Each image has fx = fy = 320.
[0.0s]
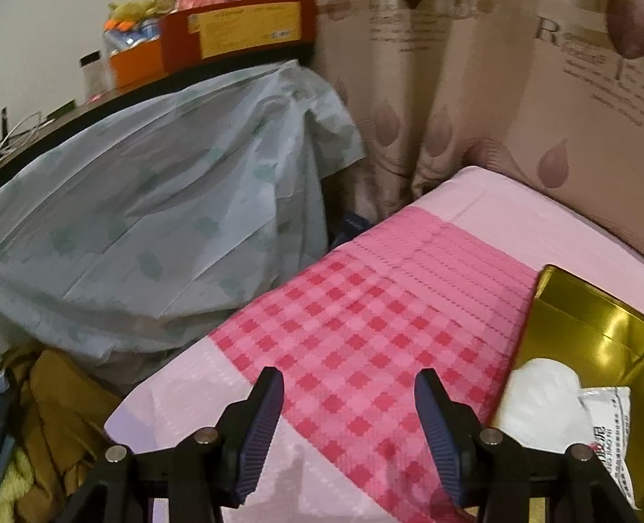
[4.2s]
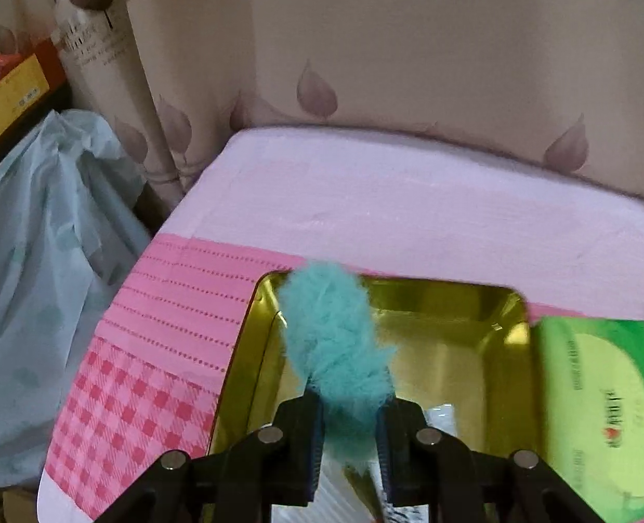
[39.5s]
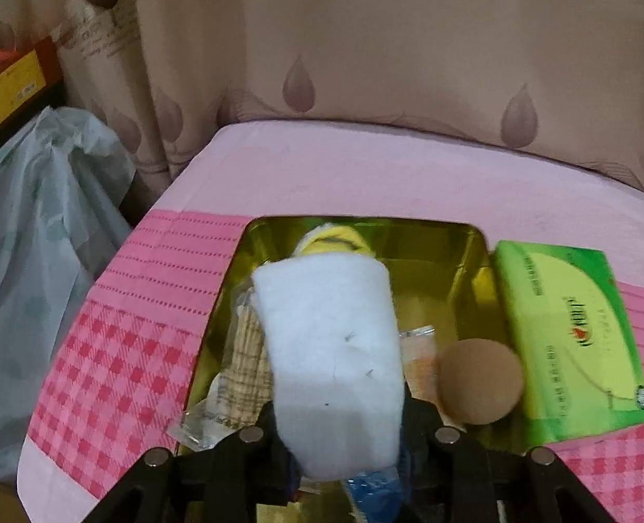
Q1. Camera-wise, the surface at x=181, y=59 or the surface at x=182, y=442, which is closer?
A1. the surface at x=182, y=442

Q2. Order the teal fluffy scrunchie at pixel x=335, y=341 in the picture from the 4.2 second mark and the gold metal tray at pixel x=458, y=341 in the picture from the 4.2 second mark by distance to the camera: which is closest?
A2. the teal fluffy scrunchie

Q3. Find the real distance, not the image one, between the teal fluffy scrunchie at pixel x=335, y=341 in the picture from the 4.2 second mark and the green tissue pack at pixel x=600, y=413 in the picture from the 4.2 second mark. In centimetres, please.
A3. 14.3 centimetres

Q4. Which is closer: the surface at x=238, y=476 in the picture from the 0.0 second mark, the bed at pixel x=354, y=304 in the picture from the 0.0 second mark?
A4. the surface at x=238, y=476 in the picture from the 0.0 second mark

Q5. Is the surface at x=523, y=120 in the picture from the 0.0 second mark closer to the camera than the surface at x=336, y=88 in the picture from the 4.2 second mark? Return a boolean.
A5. false

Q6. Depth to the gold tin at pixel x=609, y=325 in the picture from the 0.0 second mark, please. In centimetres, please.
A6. 21.3 centimetres

